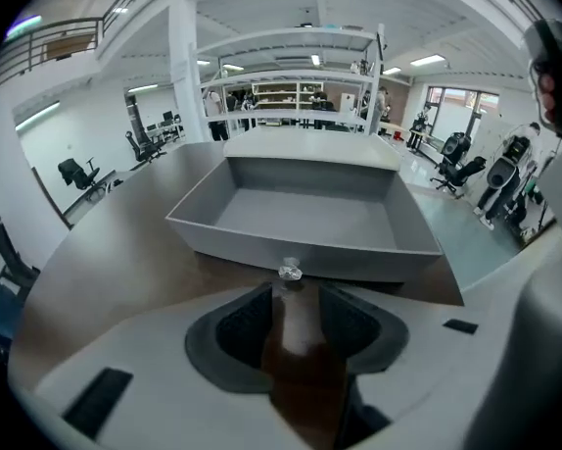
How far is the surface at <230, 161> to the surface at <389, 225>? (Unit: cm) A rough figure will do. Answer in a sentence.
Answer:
The real-world distance between the surface at <230, 161> and the surface at <389, 225> is approximately 24 cm.
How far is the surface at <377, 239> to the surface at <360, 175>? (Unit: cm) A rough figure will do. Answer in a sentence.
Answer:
The real-world distance between the surface at <377, 239> and the surface at <360, 175> is approximately 9 cm.
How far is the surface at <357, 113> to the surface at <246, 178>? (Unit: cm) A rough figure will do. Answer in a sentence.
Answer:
The real-world distance between the surface at <357, 113> and the surface at <246, 178> is approximately 208 cm.
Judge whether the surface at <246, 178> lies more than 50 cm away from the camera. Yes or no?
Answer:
No.
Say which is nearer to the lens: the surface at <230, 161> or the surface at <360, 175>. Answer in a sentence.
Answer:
Checking the surface at <230, 161> against the surface at <360, 175>, the one with less depth is the surface at <360, 175>.
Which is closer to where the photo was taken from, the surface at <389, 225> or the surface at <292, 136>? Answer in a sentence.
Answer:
Depth-wise, of the surface at <389, 225> and the surface at <292, 136>, the nearer is the surface at <389, 225>.
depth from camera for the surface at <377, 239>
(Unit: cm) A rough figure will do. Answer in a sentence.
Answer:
The depth of the surface at <377, 239> is 15 cm.
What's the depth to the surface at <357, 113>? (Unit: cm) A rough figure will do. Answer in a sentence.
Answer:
The camera is separated from the surface at <357, 113> by 143 cm.
